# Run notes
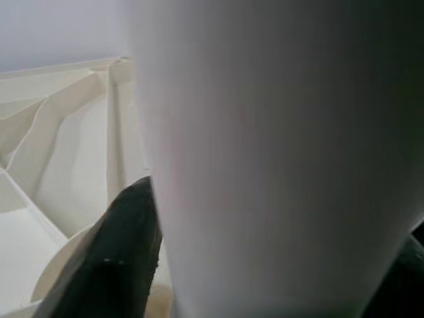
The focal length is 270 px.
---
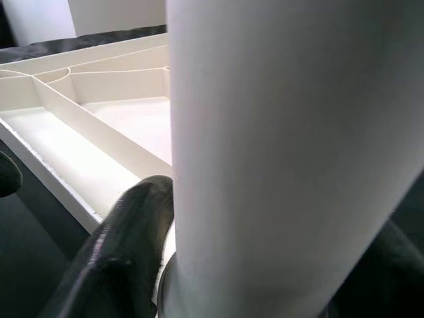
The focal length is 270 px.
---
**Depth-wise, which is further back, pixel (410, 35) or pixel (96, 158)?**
pixel (96, 158)

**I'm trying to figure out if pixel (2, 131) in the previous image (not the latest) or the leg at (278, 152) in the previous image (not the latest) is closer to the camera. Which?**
the leg at (278, 152) in the previous image (not the latest)

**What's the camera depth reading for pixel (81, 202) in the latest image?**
13.1 cm

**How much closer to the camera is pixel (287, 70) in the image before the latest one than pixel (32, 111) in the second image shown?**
19.7 cm

